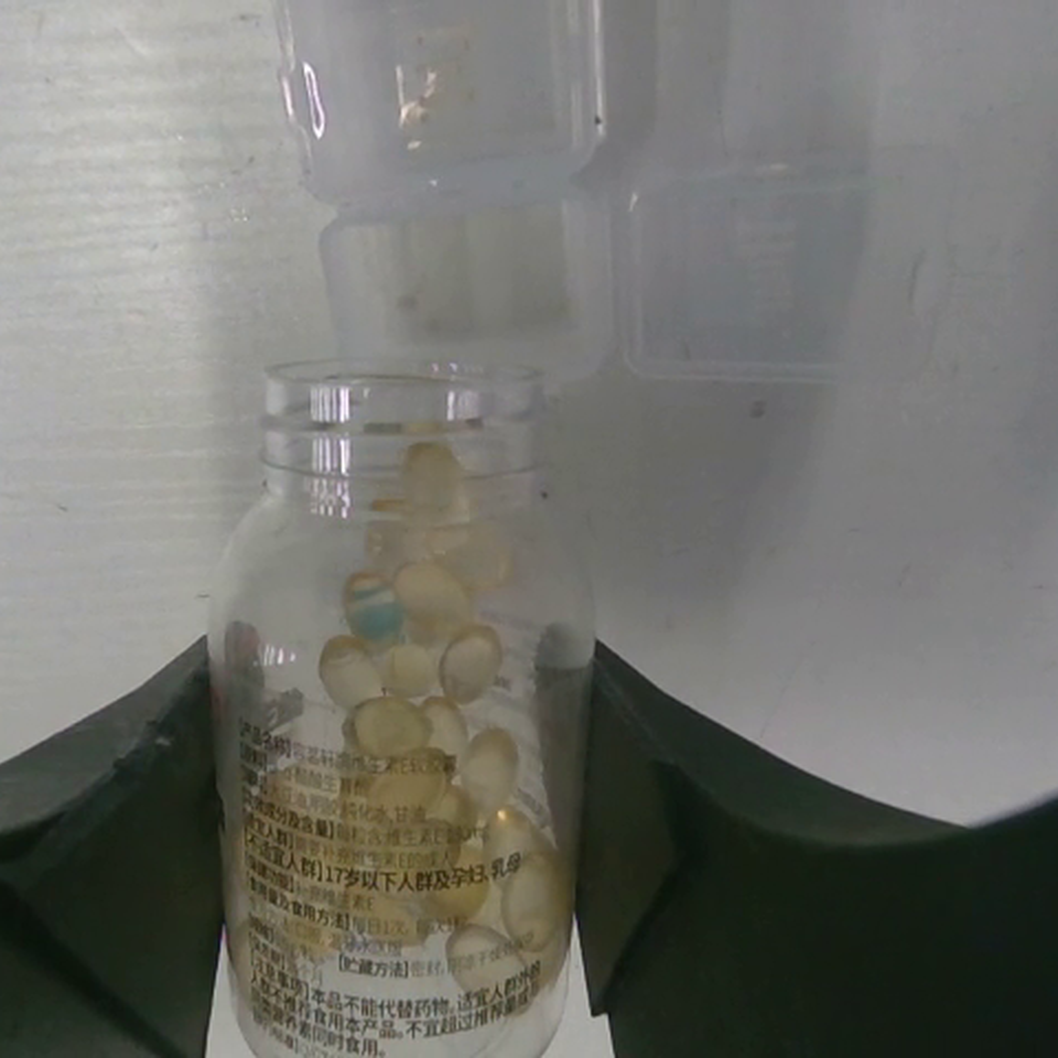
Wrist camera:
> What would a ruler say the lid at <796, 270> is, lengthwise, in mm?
Around 50 millimetres
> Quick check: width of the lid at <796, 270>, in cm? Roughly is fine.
Around 3 centimetres
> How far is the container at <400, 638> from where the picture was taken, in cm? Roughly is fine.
Around 10 centimetres
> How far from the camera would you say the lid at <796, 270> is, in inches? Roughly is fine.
Around 5 inches
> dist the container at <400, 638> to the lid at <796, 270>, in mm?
Around 91 millimetres
